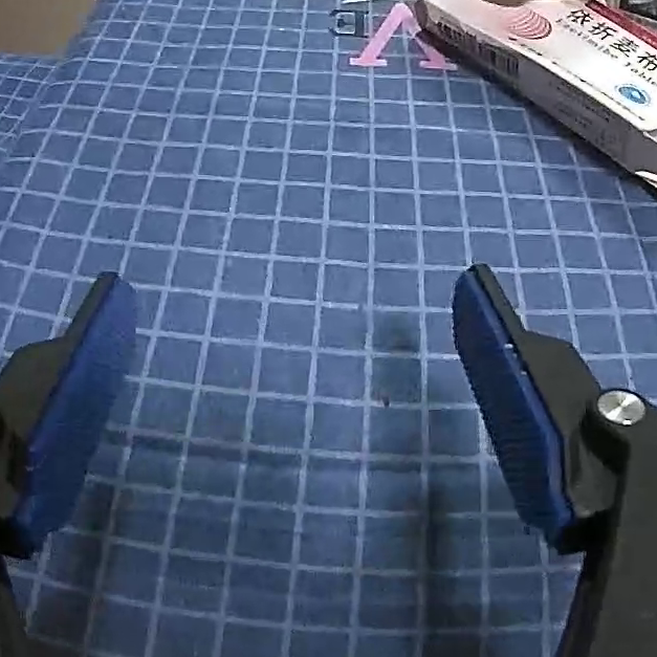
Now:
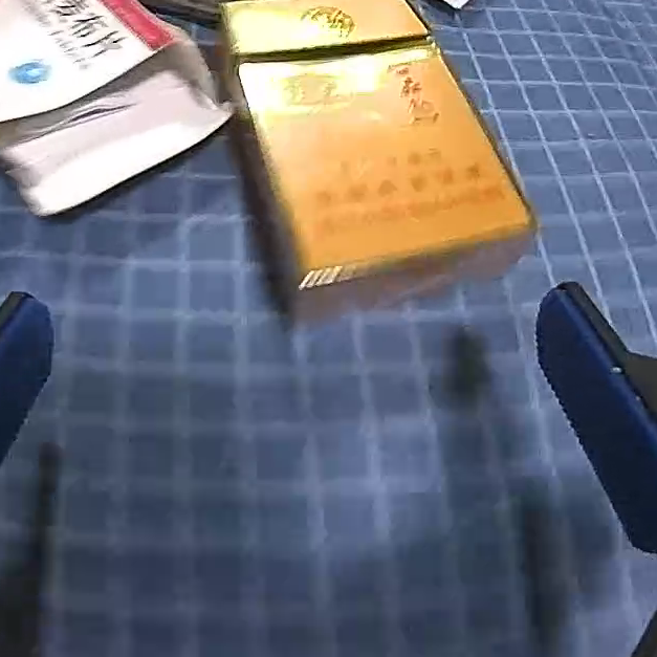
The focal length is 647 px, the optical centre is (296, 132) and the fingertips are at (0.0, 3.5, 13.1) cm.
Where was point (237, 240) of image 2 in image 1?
out of view
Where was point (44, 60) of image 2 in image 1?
[635, 85]
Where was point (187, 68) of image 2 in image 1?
out of view
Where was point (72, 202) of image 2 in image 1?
out of view
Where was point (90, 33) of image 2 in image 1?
[655, 67]
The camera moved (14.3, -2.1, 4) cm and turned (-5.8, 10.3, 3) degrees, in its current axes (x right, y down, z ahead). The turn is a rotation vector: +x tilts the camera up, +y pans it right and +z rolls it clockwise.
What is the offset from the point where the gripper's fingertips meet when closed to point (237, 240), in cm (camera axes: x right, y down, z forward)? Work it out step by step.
Match in image 1: out of view, so can't triangulate
Depth: about 15.2 cm
Right of the camera = (x - centre x) * depth / focal length = (237 - 296) * 15.2 / 647 = -1.4 cm
Down from the camera = (y - centre y) * depth / focal length = (240 - 132) * 15.2 / 647 = 2.5 cm
Offset = (right, down, depth) - fingertips = (-1.4, 2.5, 15.2) - (0.0, 3.5, 13.1) = (-1.4, -1.0, 2.1) cm
Between the fingers? no
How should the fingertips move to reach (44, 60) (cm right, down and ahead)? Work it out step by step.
Match in image 1: (635, 85)
Lens distortion: too large to triangulate
Depth: about 16.5 cm
Right of the camera: about -6.8 cm
Down from the camera: about -1.9 cm
Offset = (right, down, depth) - fingertips = (-6.8, -1.9, 16.5) - (0.0, 3.5, 13.1) = (-6.8, -5.4, 3.4) cm
Between the fingers? no
